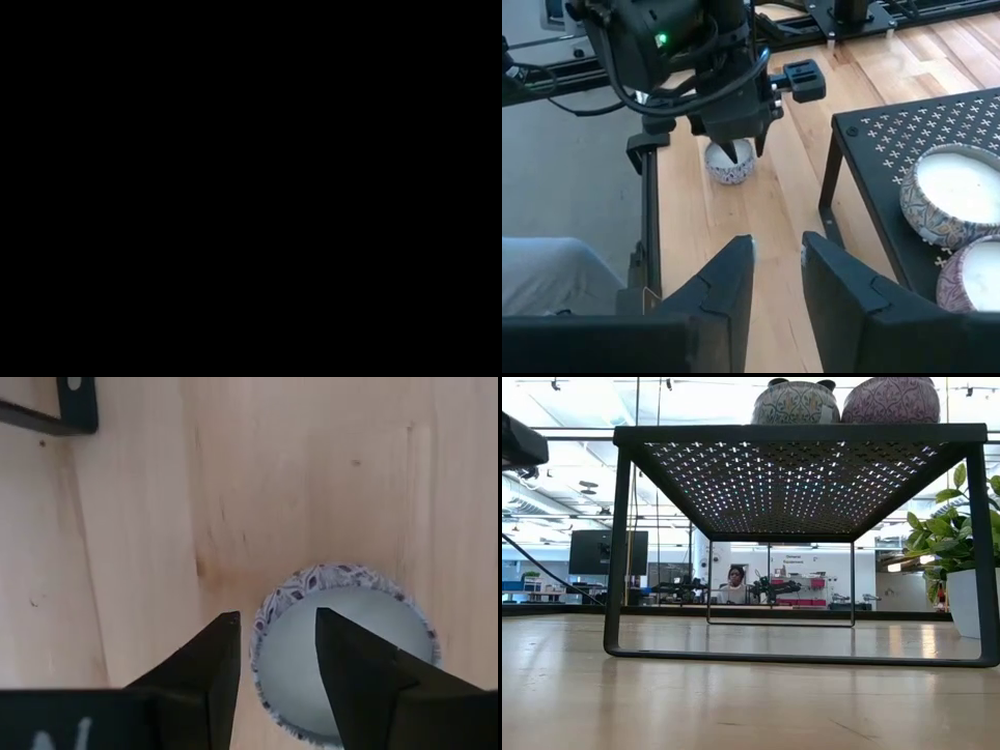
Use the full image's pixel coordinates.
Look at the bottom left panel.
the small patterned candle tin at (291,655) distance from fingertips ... 13 mm
